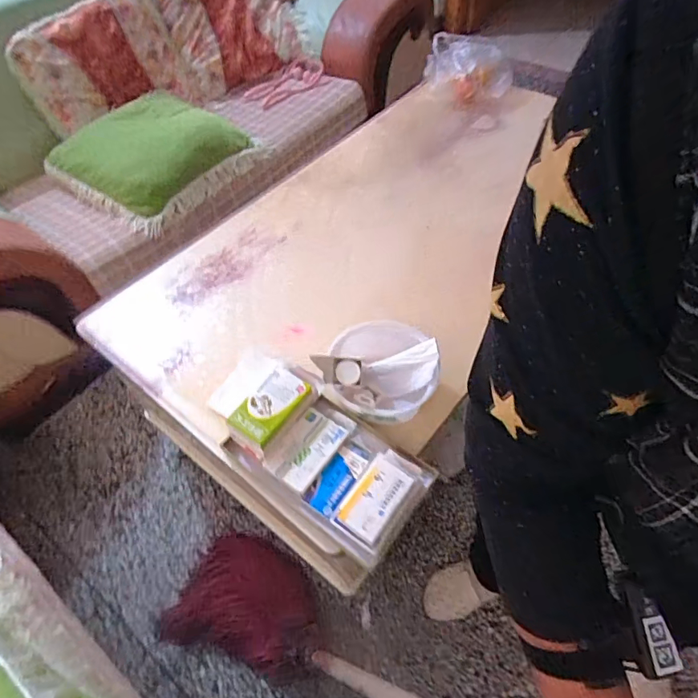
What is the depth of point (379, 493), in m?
0.662
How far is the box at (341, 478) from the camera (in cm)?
70.9
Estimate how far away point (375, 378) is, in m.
0.736
